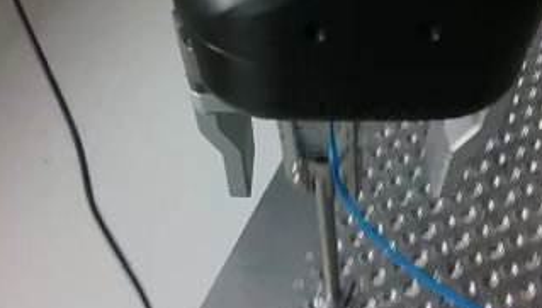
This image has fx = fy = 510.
Prompt: Give the 3D distance separating the spot at 425,203 and the spot at 401,145. Measure in millimetres.
Response: 51

Prompt: What distance separates the spot at 393,130 from the camera? Measure in millimetres.
Response: 372

Prompt: What depth does the camera see the spot at 425,203 at? Measure in millimetres.
Response: 328

Prompt: When you look at this picture and think about how far things are from the camera, which would you say is nearer, the spot at 337,179 or the spot at 111,252?
Response: spot at 337,179

Prompt: From this vantage point, how far off is the spot at 401,145? Measure in millimetres.
Response: 362

Prompt: Would you say the spot at 532,106 sits under 200 millimetres away from the camera? Return a boolean.
Response: false

